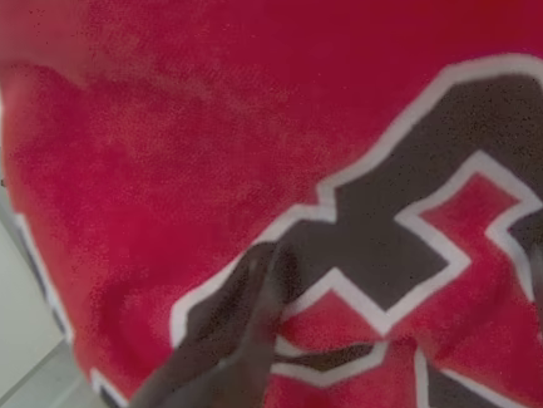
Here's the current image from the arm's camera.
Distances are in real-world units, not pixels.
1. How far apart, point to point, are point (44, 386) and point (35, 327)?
9.7 cm
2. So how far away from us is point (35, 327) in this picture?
98.5 cm
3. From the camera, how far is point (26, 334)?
97.2 cm
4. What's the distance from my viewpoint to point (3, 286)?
95.5 cm
